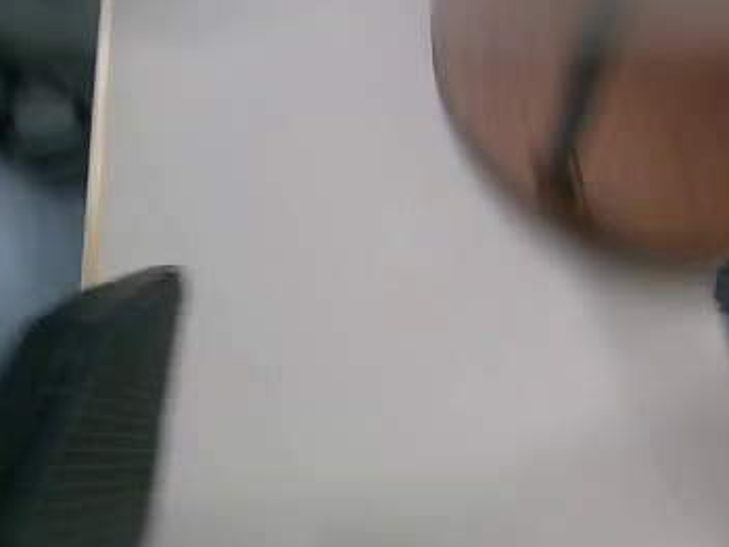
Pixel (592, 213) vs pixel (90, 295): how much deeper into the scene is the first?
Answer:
Something like 80 millimeters.
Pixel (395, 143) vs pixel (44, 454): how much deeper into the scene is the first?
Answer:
Something like 117 millimeters.
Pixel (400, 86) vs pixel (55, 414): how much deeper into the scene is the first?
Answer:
Something like 118 millimeters.
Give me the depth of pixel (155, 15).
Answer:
Pixel (155, 15) sits about 194 millimeters away.
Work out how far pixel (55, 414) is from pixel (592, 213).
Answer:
125 millimeters or so.
